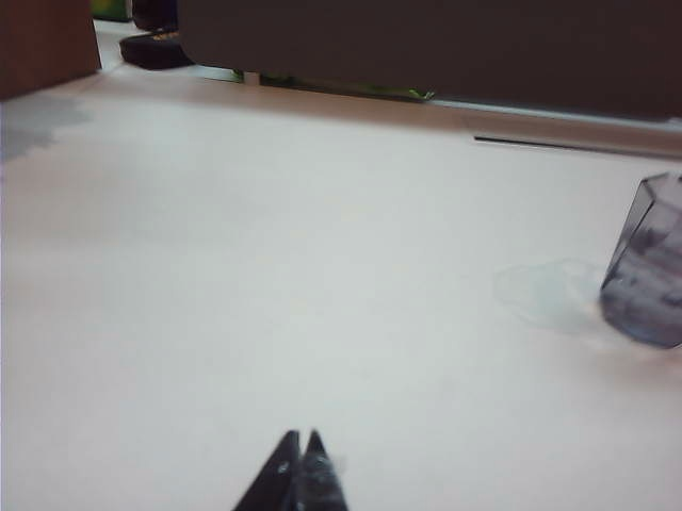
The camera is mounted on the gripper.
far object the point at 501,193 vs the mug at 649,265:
point at 501,193
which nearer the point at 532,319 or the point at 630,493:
point at 630,493
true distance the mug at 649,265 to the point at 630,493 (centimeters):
14.5
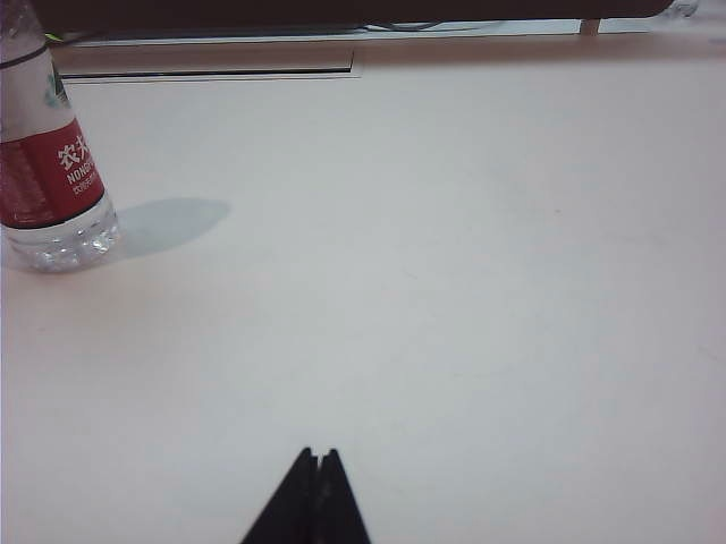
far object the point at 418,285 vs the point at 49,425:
point at 418,285
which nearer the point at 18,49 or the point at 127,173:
point at 18,49
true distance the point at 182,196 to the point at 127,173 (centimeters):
6.9
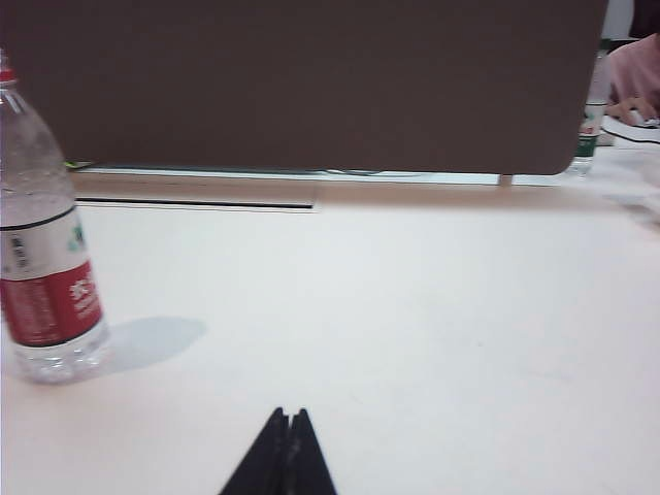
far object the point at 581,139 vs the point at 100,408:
point at 581,139
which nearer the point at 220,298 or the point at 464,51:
point at 220,298
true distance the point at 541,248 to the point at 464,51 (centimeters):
32.0
